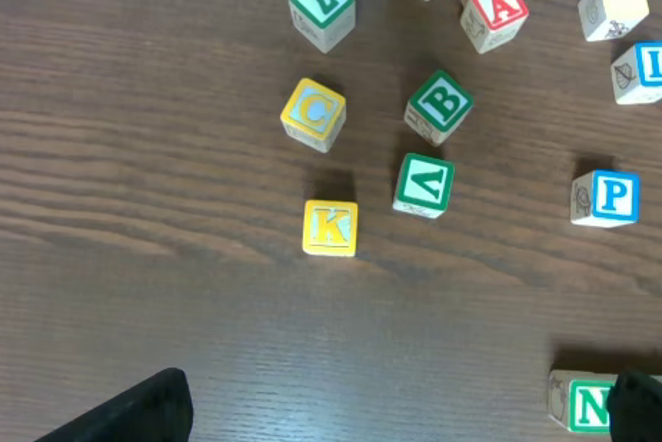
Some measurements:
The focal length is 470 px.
Operator: Is the wooden cube @ (614, 9)'s pixel x-coordinate less than half the image width?
1. yes
2. no
Robot: 2. no
Operator: If you cut out the yellow-topped cube @ (315, 109) and the wooden cube @ (614, 9) and pasted them in a row reversing their left-to-right order, which would be leftmost, the wooden cube @ (614, 9) or the yellow-topped cube @ (315, 109)?
1. the wooden cube
2. the yellow-topped cube
Robot: 1. the wooden cube
